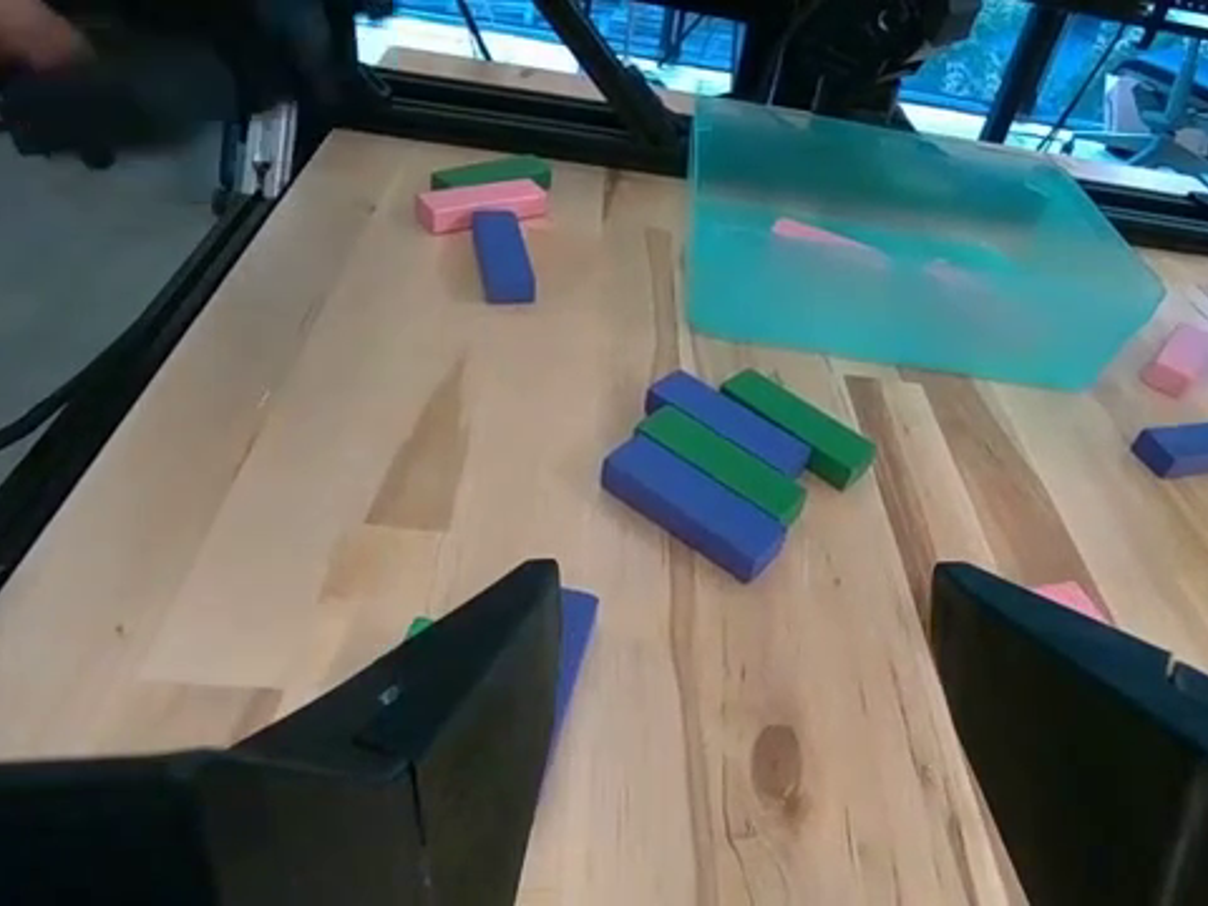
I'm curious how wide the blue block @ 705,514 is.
2.7 cm, roughly.
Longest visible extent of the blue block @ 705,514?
Best guess, 7.6 cm.
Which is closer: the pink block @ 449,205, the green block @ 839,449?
The green block is closest.
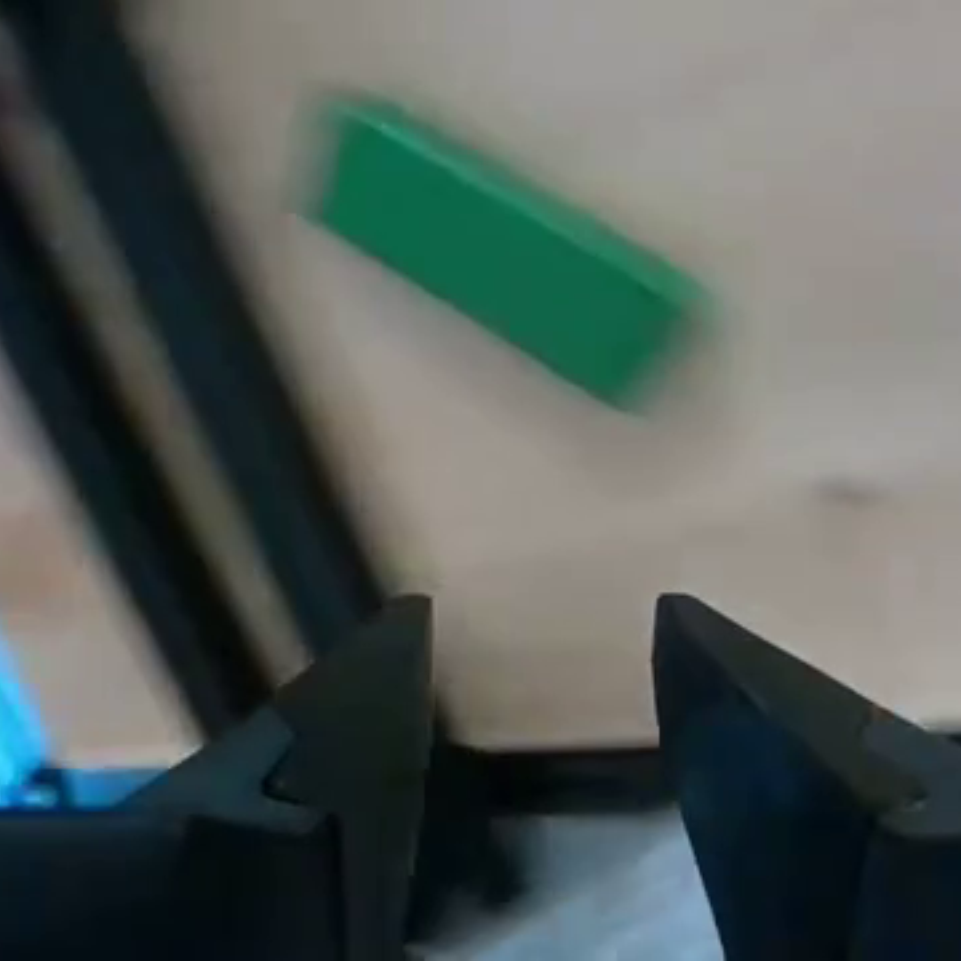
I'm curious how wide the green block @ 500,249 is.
2.8 cm, roughly.
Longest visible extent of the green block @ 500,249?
Best guess, 7.8 cm.
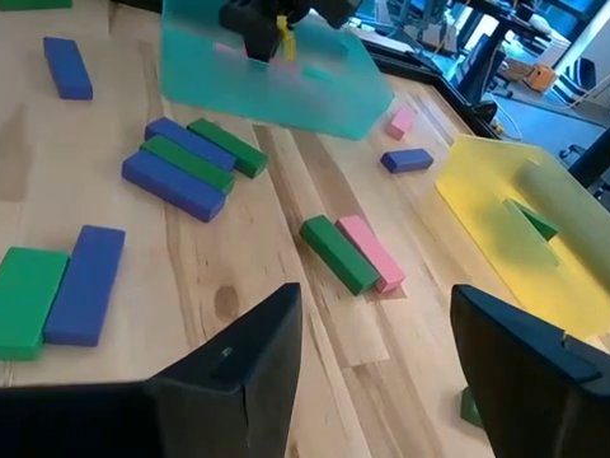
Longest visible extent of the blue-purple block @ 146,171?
Best guess, 7.8 cm.
